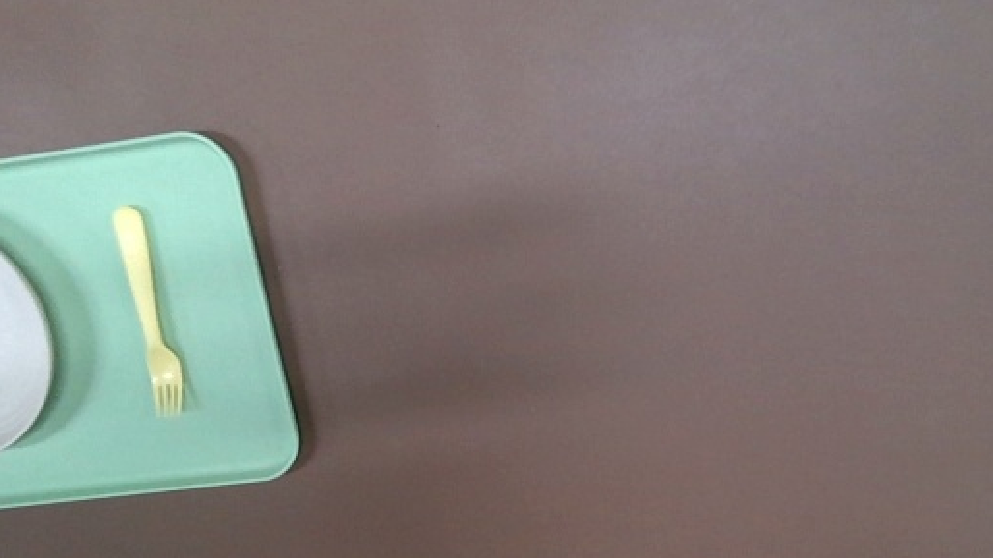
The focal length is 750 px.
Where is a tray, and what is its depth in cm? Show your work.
Position in the image: (97, 445)
Edges: (74, 150), (111, 495)
Size in pixels = sqrt((111 - 74)^2 + (495 - 150)^2) = 347 px
Real size: about 27.2 cm
Depth = focal length * real size / size in pixels = 750 * 27.2 / 347 = 58.8 cm
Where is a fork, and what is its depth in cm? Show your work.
Position in the image: (132, 232)
Edges: (127, 208), (174, 415)
Size in pixels = sqrt((174 - 127)^2 + (415 - 208)^2) = 212 px
Real size: about 15.9 cm
Depth = focal length * real size / size in pixels = 750 * 15.9 / 212 = 56.2 cm
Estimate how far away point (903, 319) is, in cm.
53.1
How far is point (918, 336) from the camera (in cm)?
53.4
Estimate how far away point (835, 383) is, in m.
0.55
